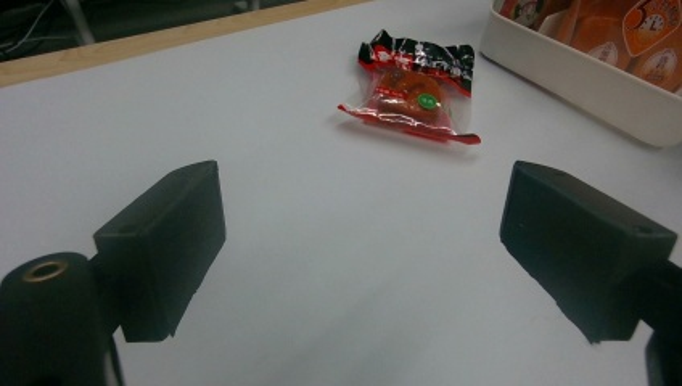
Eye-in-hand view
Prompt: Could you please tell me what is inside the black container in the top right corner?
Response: The container there is actually white or cream rather than black, and it holds orange packages.

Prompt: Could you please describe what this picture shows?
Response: A small red and black plastic-wrapped packet lies on a white surface between two dark gripper jaws, with part of a pale container holding orange packages at the top right.

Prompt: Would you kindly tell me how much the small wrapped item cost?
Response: Sorry, the photo doesn't show its price.

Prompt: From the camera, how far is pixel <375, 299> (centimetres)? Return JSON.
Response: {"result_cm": 19.6}

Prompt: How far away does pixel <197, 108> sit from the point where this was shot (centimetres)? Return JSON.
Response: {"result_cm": 28.3}

